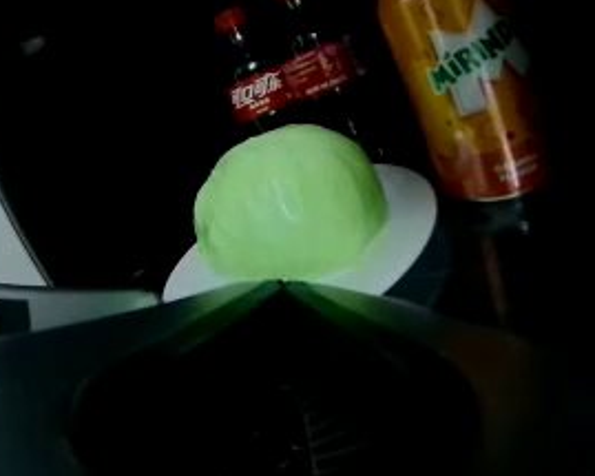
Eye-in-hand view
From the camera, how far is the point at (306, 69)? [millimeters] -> 201mm
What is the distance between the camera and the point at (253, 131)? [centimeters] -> 26.0cm
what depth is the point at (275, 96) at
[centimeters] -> 23.4cm
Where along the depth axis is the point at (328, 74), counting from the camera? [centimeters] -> 19.8cm
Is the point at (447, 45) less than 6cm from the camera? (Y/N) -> N
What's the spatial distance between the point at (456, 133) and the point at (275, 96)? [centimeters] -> 15.5cm
